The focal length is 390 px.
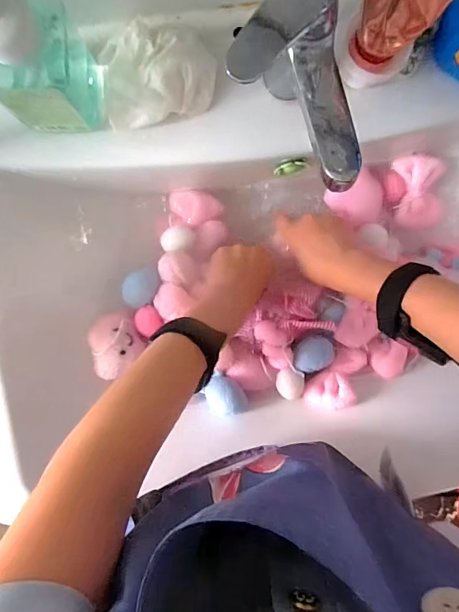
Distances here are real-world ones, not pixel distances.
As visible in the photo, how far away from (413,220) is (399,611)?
43.0cm

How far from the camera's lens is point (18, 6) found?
262 millimetres

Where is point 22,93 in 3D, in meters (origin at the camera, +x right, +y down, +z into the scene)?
(-0.172, -0.176, 0.323)

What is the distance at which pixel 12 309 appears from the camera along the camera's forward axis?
1.325ft

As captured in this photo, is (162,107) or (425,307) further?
(162,107)

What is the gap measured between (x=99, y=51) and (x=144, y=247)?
21.1 centimetres

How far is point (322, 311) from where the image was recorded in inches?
18.81

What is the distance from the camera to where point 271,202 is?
48.1 centimetres

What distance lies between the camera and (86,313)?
0.462 meters

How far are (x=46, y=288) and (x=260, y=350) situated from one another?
10.05 inches

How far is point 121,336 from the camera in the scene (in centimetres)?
44.1

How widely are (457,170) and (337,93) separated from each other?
27.6cm

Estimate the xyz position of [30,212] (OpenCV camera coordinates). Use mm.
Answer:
(-214, -101, 418)

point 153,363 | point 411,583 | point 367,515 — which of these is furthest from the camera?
point 153,363

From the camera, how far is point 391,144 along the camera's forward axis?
465 mm

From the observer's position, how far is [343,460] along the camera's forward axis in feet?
0.992

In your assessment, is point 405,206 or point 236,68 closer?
point 236,68

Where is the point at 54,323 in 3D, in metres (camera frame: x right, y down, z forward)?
(-0.196, 0.019, 0.435)

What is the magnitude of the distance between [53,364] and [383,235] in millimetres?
411

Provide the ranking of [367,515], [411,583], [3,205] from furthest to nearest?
1. [3,205]
2. [367,515]
3. [411,583]

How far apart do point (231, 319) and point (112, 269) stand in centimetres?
17.4

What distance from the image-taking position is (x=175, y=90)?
0.357 meters

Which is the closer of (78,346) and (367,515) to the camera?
(367,515)
